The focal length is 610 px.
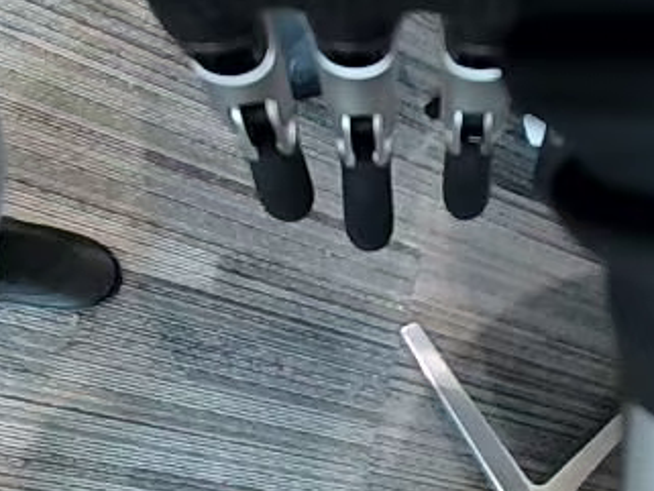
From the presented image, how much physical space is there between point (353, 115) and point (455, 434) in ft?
1.824

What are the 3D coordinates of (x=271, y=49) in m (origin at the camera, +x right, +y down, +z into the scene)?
(-0.009, -0.036, 0.129)

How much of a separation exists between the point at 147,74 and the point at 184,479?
0.369m

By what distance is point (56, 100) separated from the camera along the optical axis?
601 millimetres

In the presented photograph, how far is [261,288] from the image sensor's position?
0.619 meters

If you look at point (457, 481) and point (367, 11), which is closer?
point (367, 11)

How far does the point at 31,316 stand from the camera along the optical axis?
0.566m

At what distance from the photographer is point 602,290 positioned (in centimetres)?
70.6

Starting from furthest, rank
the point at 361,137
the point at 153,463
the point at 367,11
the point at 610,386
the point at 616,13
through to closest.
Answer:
1. the point at 610,386
2. the point at 153,463
3. the point at 361,137
4. the point at 367,11
5. the point at 616,13

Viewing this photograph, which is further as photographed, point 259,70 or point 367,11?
point 259,70

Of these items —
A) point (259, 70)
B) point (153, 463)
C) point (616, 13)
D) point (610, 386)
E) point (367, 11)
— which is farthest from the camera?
point (610, 386)

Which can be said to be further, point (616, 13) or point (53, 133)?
point (53, 133)

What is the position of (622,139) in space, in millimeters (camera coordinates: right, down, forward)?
(25, -9, 51)

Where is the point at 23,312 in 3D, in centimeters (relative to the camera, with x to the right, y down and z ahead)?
(-24.8, 6.0, 56.6)

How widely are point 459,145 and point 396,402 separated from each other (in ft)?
1.637

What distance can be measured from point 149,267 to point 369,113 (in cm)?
48.1

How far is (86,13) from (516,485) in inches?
23.04

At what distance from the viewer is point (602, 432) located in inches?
25.60

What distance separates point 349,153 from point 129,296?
1.532 ft

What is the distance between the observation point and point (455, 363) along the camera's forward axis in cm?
65.0

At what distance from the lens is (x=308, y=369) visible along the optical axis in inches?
24.35

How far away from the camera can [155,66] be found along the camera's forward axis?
627 mm

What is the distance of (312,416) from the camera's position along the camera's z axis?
612 mm
